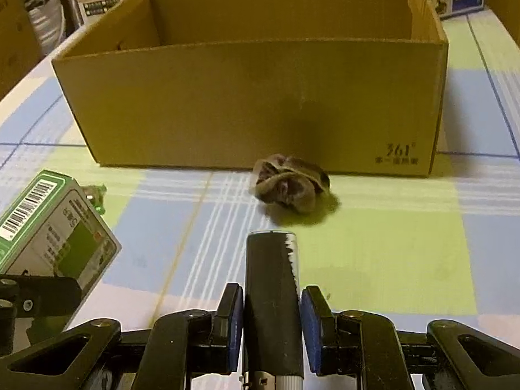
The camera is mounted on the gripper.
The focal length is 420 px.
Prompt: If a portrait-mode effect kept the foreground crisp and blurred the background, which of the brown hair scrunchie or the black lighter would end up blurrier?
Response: the brown hair scrunchie

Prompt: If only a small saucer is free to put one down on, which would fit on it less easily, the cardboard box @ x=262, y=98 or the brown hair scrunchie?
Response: the cardboard box

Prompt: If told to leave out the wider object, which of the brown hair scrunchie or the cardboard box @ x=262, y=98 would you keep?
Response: the brown hair scrunchie

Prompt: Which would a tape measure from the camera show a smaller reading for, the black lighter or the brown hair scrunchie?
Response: the black lighter

